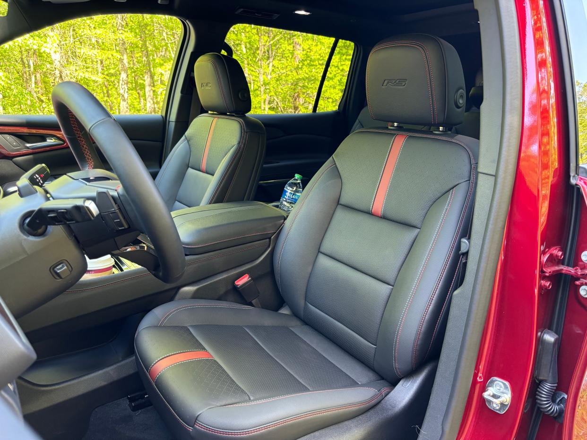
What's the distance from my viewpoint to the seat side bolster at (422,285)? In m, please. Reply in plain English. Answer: That's 1.73 m.
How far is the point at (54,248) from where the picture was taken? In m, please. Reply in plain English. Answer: The point at (54,248) sits about 1.51 m away.
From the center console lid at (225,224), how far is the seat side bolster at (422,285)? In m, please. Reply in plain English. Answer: Straight line: 0.69 m.
